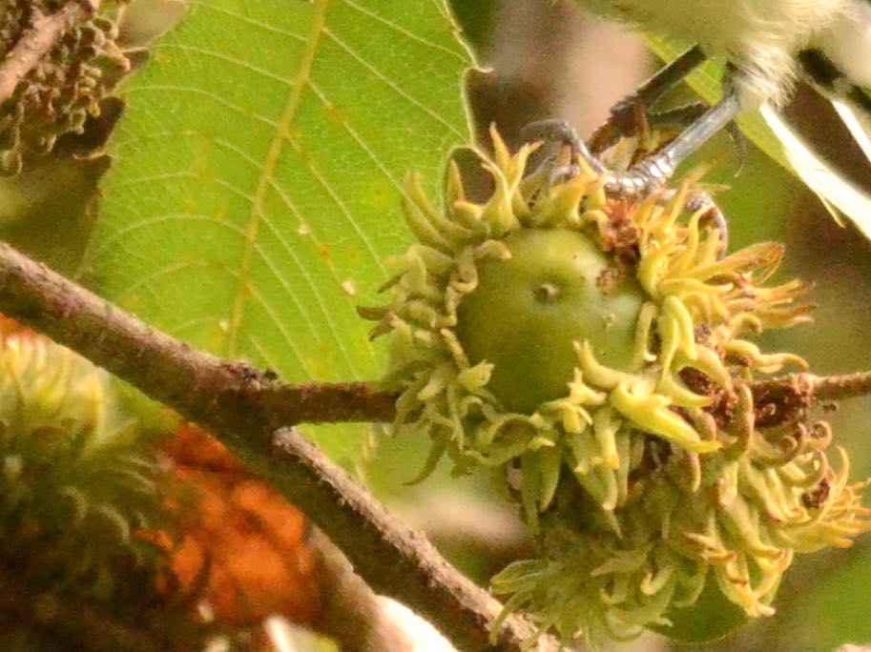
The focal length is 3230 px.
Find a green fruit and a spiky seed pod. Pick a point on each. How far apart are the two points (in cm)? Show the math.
Green fruit: at (548, 315), depth ≈ 39.3 cm
Spiky seed pod: at (3, 9), depth ≈ 40.4 cm
Gap in the image plane ≈ 7.8 cm
Depth gap = 40.4 − 39.3 = 1.1 cm
Straight-line distance = √(gap in the image plane² + depth gap²) = √(7.8² + 1.1²) = 7.9 cm
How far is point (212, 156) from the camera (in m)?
0.447
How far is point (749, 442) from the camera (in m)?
0.397
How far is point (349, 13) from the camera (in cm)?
45.0
